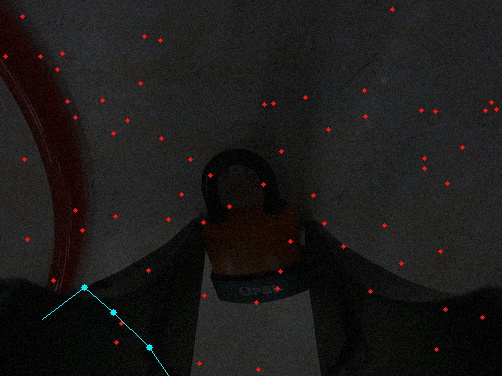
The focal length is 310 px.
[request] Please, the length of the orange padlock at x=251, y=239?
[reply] around 2.8 inches
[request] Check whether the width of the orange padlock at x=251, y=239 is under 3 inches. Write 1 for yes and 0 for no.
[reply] 1
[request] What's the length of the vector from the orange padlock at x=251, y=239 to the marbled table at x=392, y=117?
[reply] around 3.0 inches
